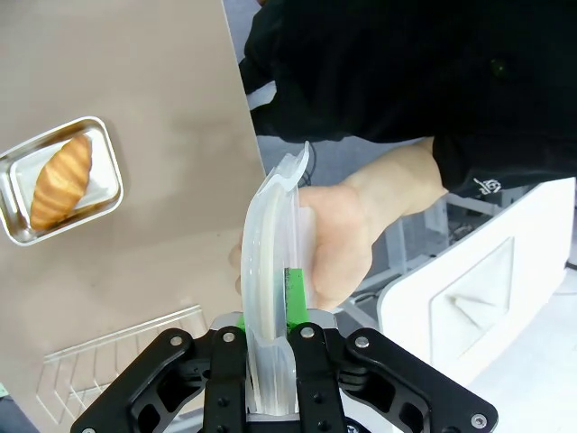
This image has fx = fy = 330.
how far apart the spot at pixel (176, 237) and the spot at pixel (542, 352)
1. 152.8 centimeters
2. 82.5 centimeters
1
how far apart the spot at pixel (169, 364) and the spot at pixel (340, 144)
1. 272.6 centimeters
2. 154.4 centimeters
2
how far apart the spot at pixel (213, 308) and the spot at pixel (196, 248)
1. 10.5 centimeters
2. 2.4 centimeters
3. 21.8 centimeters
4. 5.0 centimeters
1
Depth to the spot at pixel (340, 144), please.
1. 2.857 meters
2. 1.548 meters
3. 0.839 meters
2
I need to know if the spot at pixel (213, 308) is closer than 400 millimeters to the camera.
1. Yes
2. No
2
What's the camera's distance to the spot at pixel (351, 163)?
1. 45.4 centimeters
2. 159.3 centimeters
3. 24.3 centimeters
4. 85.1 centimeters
2
